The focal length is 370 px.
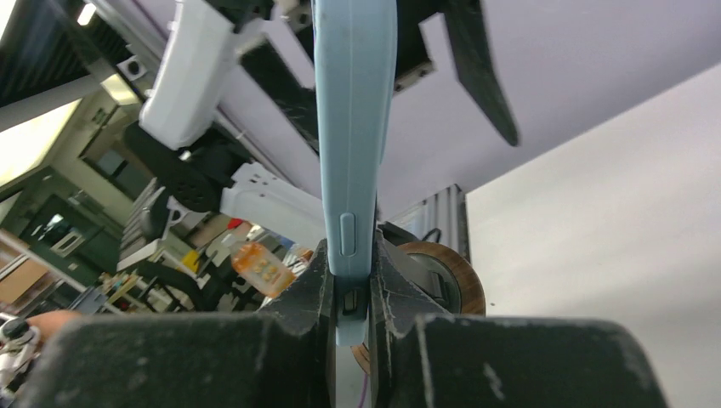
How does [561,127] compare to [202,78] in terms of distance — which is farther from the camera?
[561,127]

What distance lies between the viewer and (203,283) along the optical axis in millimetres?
3022

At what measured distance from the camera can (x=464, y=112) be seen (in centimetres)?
66.8

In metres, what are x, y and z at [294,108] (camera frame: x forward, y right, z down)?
(0.220, -0.038, -0.058)

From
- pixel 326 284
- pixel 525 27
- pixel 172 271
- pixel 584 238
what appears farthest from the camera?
pixel 172 271

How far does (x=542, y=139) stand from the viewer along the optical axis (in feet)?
2.186

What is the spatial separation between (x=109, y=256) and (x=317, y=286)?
612.4cm

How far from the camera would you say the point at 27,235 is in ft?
15.312

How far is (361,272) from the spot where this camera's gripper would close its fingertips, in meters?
0.047

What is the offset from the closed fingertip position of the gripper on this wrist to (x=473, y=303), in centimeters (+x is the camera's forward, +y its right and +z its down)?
(5.8, 6.6, 3.8)

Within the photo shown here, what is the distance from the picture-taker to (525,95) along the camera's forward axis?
0.629m

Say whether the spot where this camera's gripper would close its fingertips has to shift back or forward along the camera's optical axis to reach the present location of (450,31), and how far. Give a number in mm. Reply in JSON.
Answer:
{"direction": "forward", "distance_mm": 61}

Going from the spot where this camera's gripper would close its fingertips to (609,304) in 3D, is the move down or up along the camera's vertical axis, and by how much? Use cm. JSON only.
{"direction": "down", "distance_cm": 8.4}

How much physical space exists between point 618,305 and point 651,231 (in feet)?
0.318

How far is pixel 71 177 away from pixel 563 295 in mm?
6013

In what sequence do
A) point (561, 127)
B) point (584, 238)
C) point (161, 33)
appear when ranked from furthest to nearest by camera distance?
1. point (161, 33)
2. point (561, 127)
3. point (584, 238)

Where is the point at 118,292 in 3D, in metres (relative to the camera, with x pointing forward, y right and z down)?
(4.024, -2.649, 0.966)

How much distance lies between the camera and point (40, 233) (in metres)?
4.711

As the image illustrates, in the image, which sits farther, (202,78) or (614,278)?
(614,278)

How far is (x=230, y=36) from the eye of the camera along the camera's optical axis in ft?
1.019

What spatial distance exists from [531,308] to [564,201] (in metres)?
0.176

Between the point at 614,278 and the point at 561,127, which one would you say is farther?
the point at 561,127

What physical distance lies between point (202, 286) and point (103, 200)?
3.126 m

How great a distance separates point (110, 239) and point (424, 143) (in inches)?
224.14

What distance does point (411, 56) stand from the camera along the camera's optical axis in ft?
0.828

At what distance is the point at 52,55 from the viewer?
3.451m

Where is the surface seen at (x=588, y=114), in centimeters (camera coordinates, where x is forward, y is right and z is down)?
(62.5, 39.4, -15.6)
